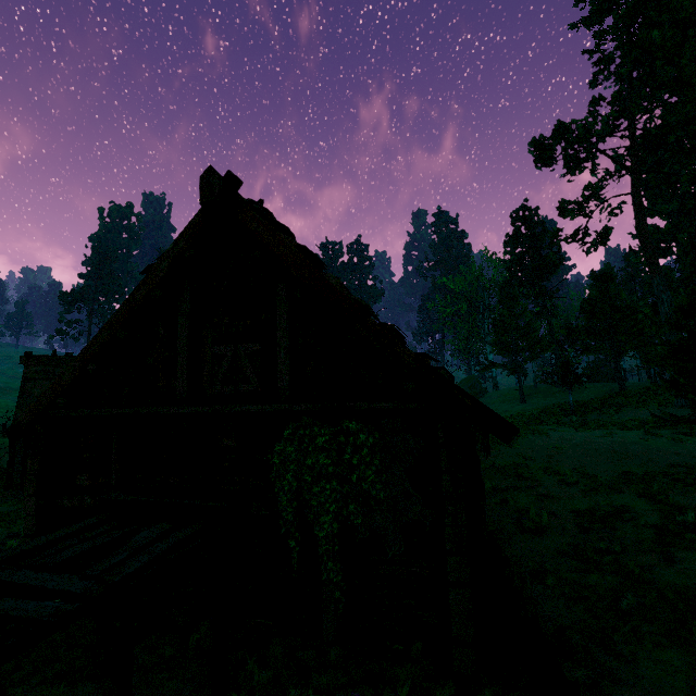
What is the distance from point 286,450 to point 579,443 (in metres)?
15.9

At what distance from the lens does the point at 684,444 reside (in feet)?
53.7

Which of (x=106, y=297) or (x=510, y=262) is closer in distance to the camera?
(x=510, y=262)

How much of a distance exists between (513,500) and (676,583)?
16.1 ft

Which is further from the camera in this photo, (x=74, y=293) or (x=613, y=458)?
(x=74, y=293)

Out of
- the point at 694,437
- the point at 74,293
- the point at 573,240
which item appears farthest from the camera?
the point at 74,293

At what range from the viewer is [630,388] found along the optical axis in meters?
31.2

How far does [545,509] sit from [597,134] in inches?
1254

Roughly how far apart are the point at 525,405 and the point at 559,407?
253 inches

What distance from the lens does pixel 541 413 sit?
32250 mm

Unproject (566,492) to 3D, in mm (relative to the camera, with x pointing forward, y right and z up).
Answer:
(10695, 6701, -4429)

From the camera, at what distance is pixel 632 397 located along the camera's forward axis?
27.9 m

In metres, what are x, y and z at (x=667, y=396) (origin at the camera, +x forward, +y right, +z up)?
(26.05, 23.89, -3.62)

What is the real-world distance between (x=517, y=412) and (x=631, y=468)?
2417 centimetres

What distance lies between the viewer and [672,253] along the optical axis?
56750mm

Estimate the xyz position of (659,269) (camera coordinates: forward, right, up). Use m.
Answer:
(24.72, 22.13, 5.60)

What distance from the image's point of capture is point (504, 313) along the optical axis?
40.5 m

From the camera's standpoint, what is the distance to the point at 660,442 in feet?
55.4

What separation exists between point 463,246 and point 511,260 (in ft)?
120

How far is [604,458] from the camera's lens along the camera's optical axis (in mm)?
13969

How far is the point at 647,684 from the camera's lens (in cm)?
405

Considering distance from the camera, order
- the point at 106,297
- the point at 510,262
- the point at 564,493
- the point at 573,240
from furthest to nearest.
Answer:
1. the point at 106,297
2. the point at 510,262
3. the point at 573,240
4. the point at 564,493

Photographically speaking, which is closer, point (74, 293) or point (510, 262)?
point (510, 262)
